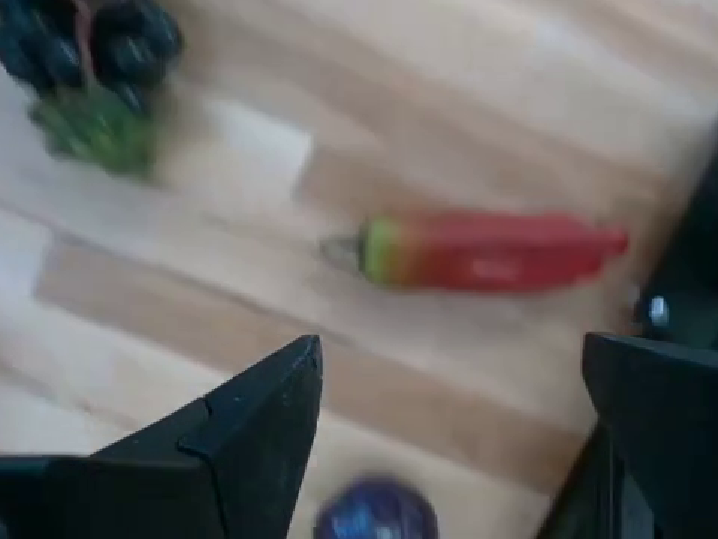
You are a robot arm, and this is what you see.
What's the distance from my viewpoint to the point at (398, 57) (m)? Roughly is fine. Leave out the unit.
Answer:
0.23
What's the distance from my viewpoint to the point at (504, 430) (m)? Roughly is fine. Leave out the unit.
Answer:
0.27
What's the distance from my viewpoint to the point at (507, 125) (m)? Roughly is fine. Leave out the unit.
Answer:
0.24
What's the distance from my viewpoint to the point at (148, 375) (m)? Roughly is fine. Leave out the unit.
Answer:
0.27
